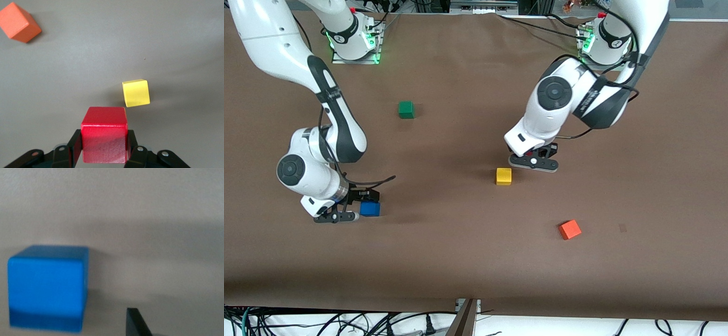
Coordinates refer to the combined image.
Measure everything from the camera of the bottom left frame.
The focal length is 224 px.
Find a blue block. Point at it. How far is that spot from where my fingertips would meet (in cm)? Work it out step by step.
Where the fingertips would meet: pixel (64, 313), depth ~ 16.4 cm
Blue block: pixel (46, 287), depth ~ 14.0 cm
Ahead = object depth - fingertip depth = 14.0 - 16.4 = -2.4 cm
Right of the fingertips ~ -0.9 cm
Down from the fingertips ~ -2.5 cm
Distance = sqrt(ahead**2 + right**2 + down**2) = sqrt((-2.4)**2 + (-0.9)**2 + (-2.5)**2) = 3.6 cm
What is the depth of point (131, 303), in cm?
18.5
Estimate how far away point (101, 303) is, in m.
0.188
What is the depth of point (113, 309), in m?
0.187
